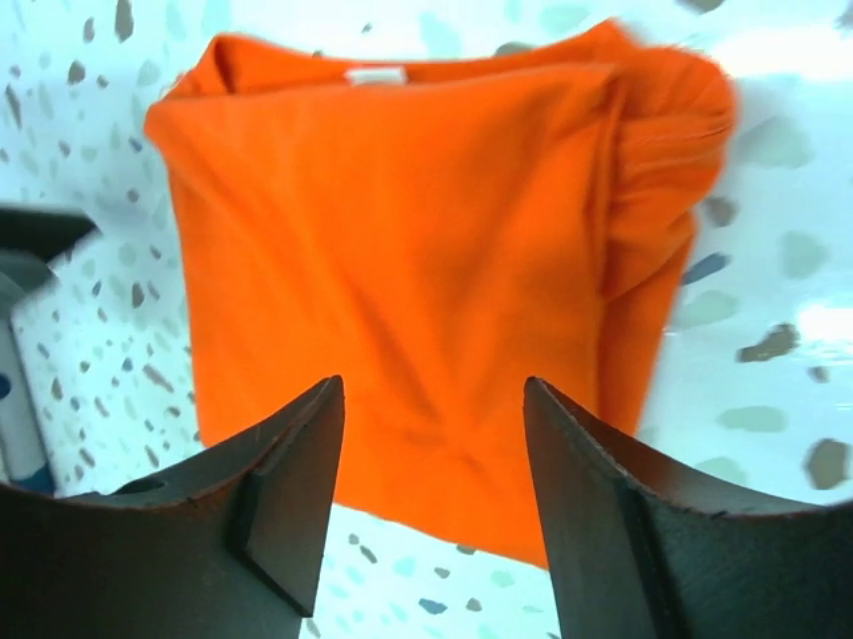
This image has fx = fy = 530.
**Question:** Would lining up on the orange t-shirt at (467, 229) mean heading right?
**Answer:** Yes

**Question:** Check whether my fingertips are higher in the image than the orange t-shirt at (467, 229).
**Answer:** No.

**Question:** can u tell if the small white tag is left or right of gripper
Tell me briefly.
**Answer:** Should be left.

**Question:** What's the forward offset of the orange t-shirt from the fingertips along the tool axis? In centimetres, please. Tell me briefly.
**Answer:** 6.9 cm in the pointing direction.

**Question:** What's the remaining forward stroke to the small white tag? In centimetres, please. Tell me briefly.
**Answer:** 12.7 cm ahead.

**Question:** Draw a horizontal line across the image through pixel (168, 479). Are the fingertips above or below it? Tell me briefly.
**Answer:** The fingertips appear above pixel (168, 479) in the image.

